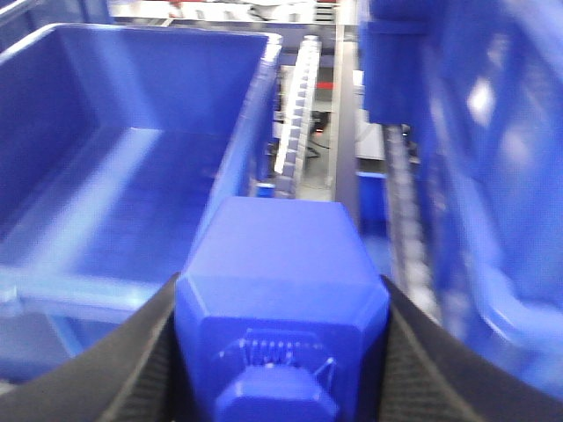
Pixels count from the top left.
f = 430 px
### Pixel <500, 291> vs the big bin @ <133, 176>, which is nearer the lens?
pixel <500, 291>

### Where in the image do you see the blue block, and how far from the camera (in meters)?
<281, 299>, 0.086 m

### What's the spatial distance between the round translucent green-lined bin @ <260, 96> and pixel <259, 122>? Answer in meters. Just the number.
No round translucent green-lined bin visible

